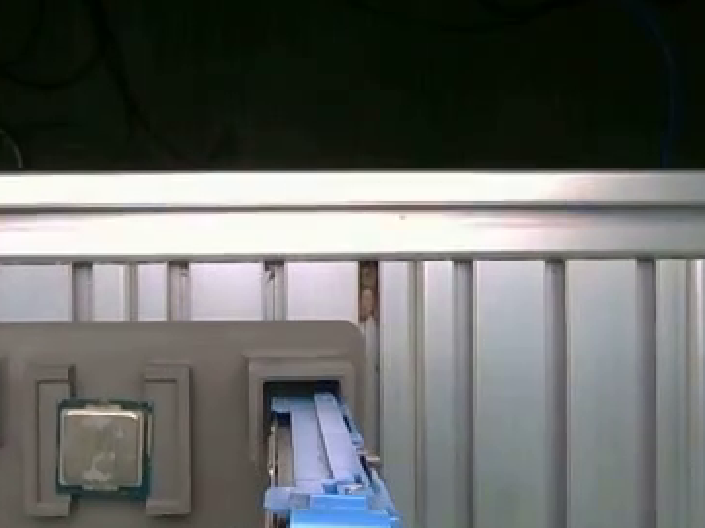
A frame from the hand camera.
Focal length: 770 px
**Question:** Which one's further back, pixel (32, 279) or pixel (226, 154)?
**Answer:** Pixel (226, 154)

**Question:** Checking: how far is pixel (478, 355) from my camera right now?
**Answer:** 0.333 m

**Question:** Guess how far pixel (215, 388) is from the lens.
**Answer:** 0.310 m

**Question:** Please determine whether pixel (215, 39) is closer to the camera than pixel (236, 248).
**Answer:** No

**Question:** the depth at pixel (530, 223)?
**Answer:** 0.336 m

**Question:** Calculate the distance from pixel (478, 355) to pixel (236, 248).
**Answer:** 0.112 m

